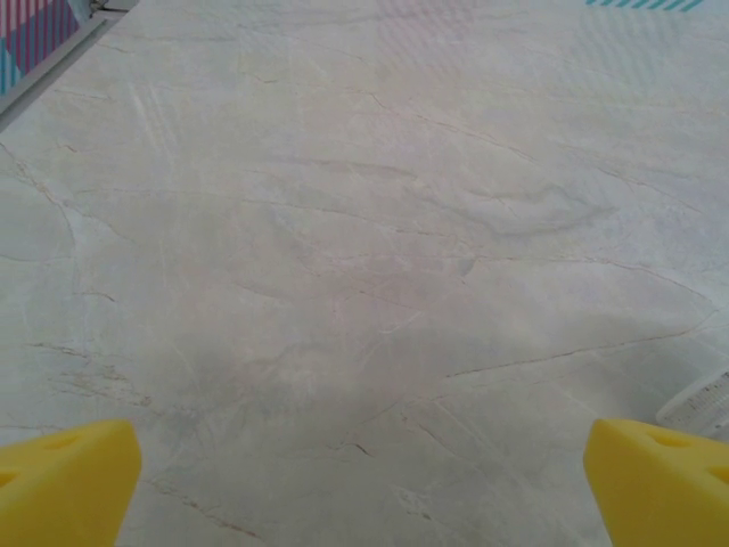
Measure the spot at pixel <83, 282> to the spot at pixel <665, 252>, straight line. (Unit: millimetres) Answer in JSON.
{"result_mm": 253}
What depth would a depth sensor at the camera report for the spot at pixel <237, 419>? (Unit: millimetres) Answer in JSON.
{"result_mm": 151}
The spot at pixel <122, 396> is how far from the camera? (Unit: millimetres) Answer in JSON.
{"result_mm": 155}
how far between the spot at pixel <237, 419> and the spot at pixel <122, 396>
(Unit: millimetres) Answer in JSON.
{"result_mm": 42}
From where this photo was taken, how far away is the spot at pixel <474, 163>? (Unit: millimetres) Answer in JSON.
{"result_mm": 233}
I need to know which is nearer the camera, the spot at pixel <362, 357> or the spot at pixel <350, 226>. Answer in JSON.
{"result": "spot at pixel <362, 357>"}
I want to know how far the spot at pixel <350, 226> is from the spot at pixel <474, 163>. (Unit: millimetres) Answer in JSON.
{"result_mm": 79}
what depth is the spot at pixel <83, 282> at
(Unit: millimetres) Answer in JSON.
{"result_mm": 184}
